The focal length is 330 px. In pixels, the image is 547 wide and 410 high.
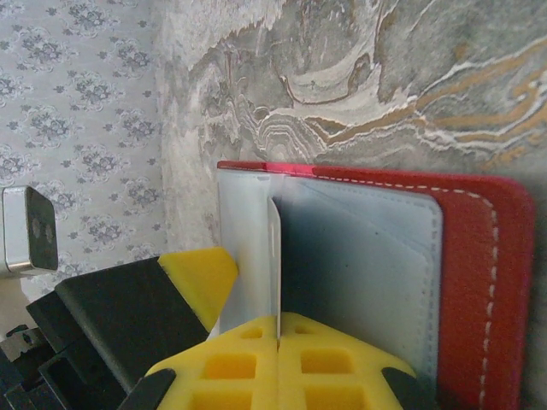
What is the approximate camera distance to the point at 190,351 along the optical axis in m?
0.071

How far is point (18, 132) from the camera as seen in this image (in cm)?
49.7

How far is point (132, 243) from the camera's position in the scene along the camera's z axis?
57.6cm

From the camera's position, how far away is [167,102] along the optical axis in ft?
1.353

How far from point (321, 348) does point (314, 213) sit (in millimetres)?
39

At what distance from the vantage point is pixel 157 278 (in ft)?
0.415

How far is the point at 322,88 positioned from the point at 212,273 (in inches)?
3.48

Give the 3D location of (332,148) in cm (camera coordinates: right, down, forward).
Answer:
(1.6, -1.6, 9.6)

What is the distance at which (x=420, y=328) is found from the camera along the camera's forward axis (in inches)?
2.59

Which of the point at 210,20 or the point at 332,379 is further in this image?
the point at 210,20

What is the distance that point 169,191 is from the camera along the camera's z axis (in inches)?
18.27

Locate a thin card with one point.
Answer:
(275, 256)

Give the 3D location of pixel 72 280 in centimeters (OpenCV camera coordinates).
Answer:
(-7.2, 2.7, 11.8)

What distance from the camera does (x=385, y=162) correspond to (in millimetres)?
76

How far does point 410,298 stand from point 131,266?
10.0cm

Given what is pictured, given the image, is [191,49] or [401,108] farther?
[191,49]

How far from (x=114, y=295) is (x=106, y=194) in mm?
490

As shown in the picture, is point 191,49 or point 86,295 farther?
point 191,49
